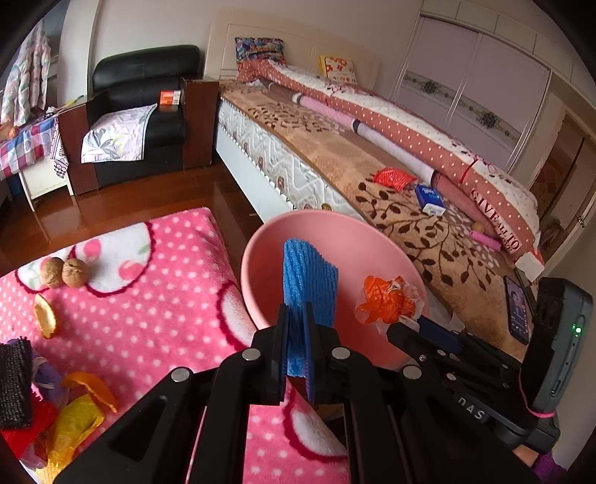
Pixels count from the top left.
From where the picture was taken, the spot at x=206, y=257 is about two hundred forty-six millimetres away.
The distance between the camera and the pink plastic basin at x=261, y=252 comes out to two hundred fifty-three millimetres.
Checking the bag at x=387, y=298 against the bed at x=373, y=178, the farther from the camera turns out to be the bed.
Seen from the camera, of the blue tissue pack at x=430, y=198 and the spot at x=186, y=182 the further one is the spot at x=186, y=182.
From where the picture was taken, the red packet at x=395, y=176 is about four hundred forty-nine millimetres away.
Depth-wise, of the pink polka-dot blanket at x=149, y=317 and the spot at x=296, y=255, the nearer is the spot at x=296, y=255.
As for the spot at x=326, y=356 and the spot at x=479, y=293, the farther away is the spot at x=479, y=293.
